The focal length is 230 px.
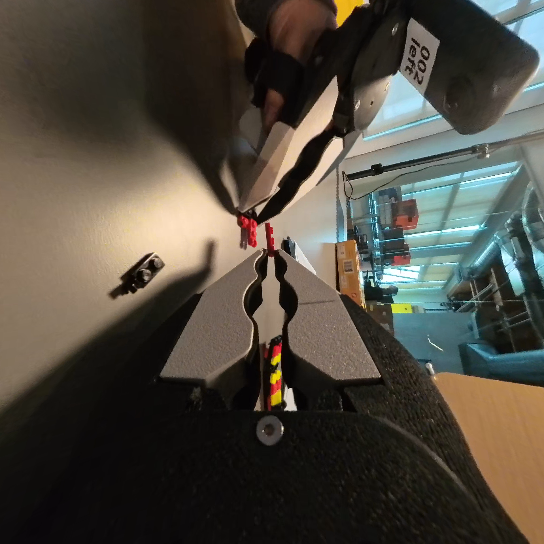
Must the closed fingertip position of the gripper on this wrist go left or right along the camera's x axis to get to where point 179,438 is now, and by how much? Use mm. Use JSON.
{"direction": "left", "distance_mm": 19}

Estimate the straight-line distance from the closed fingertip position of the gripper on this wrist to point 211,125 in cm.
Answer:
9.7

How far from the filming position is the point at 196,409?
0.197ft

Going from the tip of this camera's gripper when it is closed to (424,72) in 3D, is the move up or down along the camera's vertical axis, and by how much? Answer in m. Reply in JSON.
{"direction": "up", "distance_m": 0.124}

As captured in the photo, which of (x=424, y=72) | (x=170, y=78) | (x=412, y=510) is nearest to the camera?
(x=412, y=510)

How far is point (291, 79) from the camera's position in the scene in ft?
0.487

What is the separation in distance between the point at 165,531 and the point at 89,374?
0.066m

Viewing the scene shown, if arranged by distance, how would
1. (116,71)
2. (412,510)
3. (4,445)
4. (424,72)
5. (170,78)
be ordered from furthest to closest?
(424,72) → (170,78) → (116,71) → (4,445) → (412,510)

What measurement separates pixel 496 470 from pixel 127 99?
1.975 feet

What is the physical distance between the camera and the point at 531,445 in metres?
0.354

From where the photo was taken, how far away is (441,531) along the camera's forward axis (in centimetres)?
3.8

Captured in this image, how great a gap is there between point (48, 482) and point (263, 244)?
0.587ft

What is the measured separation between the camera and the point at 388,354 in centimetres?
7.1

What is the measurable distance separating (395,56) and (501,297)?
6.024m

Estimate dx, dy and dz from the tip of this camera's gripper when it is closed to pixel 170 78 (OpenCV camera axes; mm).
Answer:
(-56, -95, -25)

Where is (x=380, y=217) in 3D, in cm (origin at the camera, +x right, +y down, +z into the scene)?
(169.3, -85.2, 354.7)

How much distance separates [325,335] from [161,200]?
102mm

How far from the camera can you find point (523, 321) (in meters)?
3.907

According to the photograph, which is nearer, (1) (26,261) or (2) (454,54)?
(1) (26,261)

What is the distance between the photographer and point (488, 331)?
15.452 feet

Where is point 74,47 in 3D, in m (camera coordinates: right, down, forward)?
(-0.075, -0.085, 0.086)

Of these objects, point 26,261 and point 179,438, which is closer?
point 179,438

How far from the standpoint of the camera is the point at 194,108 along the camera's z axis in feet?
0.468

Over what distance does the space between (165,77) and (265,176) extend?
7.5cm

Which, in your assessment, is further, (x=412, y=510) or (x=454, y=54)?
(x=454, y=54)

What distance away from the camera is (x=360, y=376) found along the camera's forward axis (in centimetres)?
6.5

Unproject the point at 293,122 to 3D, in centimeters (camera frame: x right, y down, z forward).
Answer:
(1.3, -9.3, 14.1)
